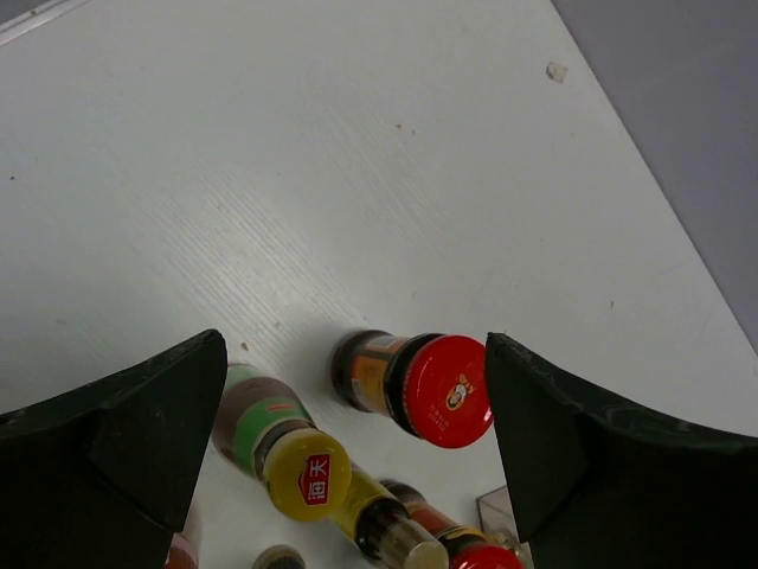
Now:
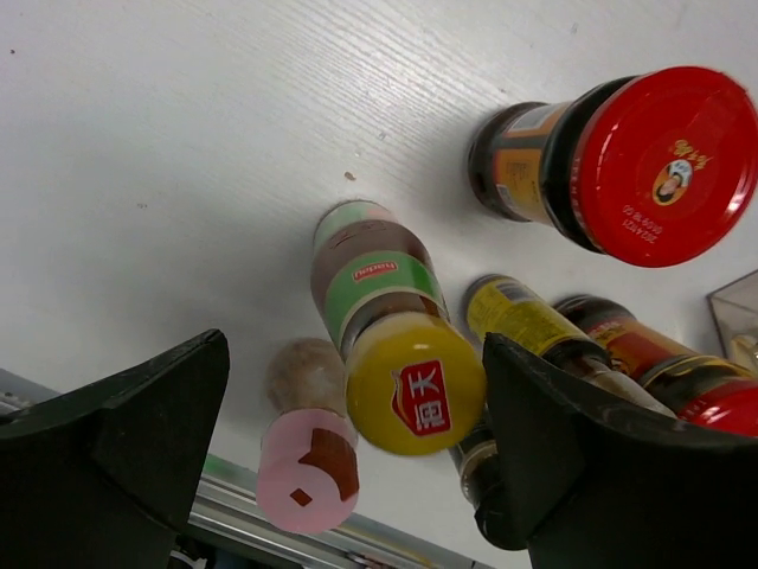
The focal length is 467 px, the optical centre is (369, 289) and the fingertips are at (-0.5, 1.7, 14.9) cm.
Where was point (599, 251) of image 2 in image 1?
[413, 432]
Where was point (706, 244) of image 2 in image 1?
[472, 438]
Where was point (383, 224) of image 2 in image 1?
[279, 382]
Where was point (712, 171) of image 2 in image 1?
[476, 395]
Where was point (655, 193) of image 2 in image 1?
[447, 401]
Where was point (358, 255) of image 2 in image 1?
[266, 397]
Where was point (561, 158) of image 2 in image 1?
[399, 369]
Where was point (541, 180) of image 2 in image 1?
[385, 380]
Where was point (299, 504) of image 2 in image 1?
out of view
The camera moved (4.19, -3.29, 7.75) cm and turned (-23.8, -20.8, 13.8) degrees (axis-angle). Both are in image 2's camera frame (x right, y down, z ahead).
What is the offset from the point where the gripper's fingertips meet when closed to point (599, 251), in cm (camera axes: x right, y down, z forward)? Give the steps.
Match in image 1: (413, 432)
Lens distortion: small
With the camera's turn undone = (413, 432) rotated by (23.8, 20.8, -13.8) degrees = (607, 200)
Parallax in y = 200 - 251 = -51 px
Pixels from centre = 200 - 289 = -89 px
Depth = (focal length * move down - pixels from centre * move ahead) / parallax = (467 * (-3.29) - (-89) * 7.75) / (-51) = (-1536.43 - (-689.75)) / (-51) = -846.68 / (-51) = 16.6 cm
Right of the camera = (x - centre x) * depth / focal length = (599 - 369) * 16.6 / 467 = 8.2 cm
Down from the camera = (y - centre y) * depth / focal length = (251 - 289) * 16.6 / 467 = -1.4 cm
From the fingertips = (right, down, depth) - fingertips = (8.2, -1.4, 16.6) - (-0.5, 1.7, 14.9) = (8.7, -3.1, 1.7) cm
Between the fingers? no
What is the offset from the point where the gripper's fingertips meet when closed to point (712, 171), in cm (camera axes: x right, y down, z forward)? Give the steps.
Match in image 1: (476, 395)
Lens distortion: small, but the shift is too small to rely on once the turn is undone
Estimated depth ≈ 15.4 cm
Right of the camera ≈ 11.5 cm
Down from the camera ≈ -3.9 cm
From the fingertips = (right, down, depth) - fingertips = (11.5, -3.9, 15.4) - (-0.5, 1.7, 14.9) = (12.0, -5.6, 0.5) cm
Between the fingers? no
